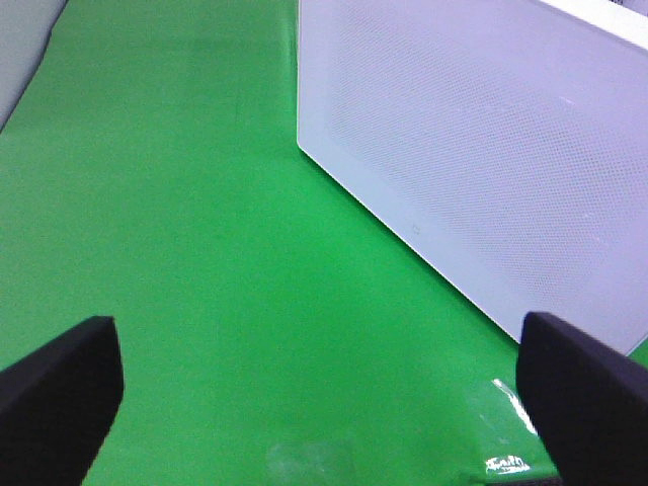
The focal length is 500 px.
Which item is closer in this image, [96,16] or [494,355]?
[494,355]

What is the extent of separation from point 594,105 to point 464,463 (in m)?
0.232

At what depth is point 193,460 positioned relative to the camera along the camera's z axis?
32.2 centimetres

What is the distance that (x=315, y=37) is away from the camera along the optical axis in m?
0.391

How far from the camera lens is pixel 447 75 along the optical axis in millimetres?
303

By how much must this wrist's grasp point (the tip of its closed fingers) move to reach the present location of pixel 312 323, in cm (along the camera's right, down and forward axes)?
(-0.8, 4.8, 26.7)

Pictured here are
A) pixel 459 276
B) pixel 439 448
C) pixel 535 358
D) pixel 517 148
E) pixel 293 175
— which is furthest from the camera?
pixel 293 175

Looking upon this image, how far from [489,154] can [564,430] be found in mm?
225

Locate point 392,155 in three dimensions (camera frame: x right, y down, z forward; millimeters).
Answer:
(54, -50, 383)

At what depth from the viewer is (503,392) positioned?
1.174 ft

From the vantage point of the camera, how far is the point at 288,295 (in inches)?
15.89

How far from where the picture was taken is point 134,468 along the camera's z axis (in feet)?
1.045

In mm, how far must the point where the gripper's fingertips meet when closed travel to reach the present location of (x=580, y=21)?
195

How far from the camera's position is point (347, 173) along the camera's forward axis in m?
0.450

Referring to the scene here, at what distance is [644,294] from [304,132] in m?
0.307

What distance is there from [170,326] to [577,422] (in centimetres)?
33.1

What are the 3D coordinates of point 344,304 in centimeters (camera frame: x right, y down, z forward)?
(1.8, 6.7, 40.0)

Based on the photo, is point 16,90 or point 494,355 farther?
point 16,90

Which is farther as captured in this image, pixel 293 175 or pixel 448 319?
pixel 293 175

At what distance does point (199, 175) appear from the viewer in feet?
1.605

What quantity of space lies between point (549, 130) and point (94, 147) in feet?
1.408

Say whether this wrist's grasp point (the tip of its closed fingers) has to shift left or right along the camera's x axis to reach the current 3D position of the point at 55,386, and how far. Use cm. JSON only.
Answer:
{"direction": "left", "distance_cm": 4.9}

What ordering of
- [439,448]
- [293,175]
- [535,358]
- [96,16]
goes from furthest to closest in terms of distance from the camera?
[96,16] > [293,175] > [439,448] > [535,358]

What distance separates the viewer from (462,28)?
27.9cm

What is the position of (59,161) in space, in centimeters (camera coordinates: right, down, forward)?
(-25.9, -5.9, 49.7)

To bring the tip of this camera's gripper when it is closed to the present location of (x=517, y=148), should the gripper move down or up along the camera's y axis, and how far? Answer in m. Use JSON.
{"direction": "up", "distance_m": 0.073}

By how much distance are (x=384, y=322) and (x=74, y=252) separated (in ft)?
0.870
